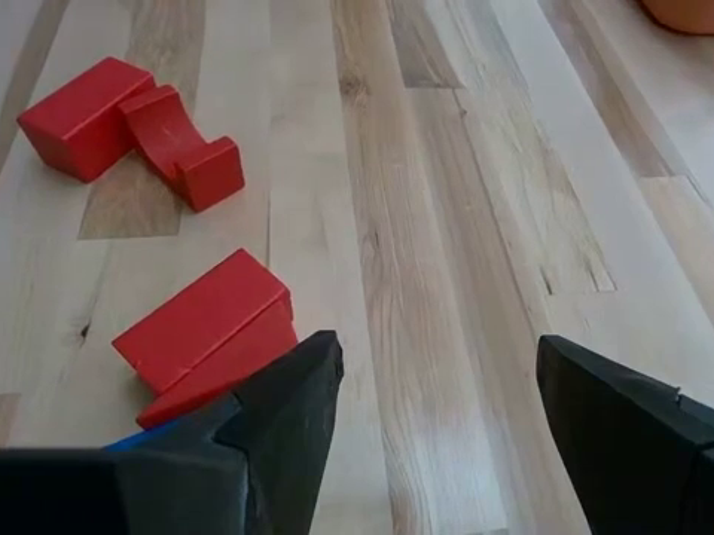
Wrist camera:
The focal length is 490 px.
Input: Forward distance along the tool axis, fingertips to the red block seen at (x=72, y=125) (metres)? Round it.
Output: About 0.14 m
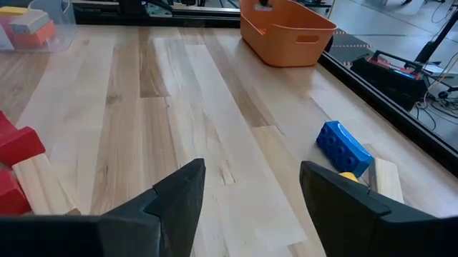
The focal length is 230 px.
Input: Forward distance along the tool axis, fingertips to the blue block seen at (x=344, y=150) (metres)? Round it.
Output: About 0.14 m
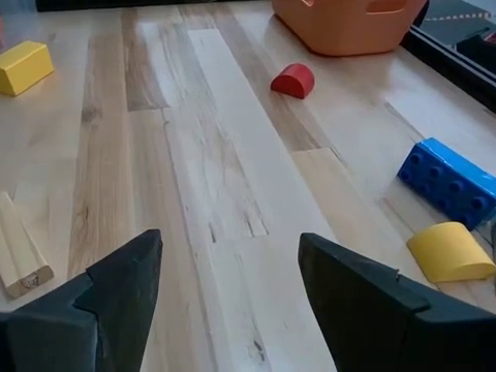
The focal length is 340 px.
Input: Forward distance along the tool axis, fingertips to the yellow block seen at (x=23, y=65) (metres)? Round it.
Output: About 0.26 m
